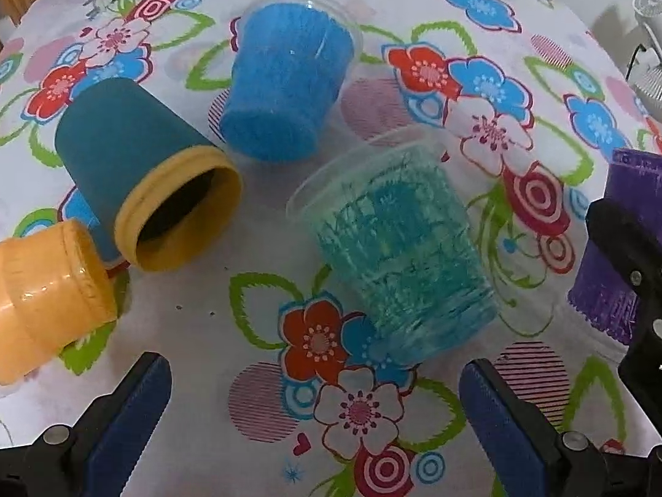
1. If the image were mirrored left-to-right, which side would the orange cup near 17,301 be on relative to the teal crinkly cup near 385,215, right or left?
Right.
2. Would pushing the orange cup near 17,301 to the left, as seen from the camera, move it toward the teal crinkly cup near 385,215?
No.
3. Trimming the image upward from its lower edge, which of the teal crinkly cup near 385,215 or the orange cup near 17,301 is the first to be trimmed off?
The orange cup.
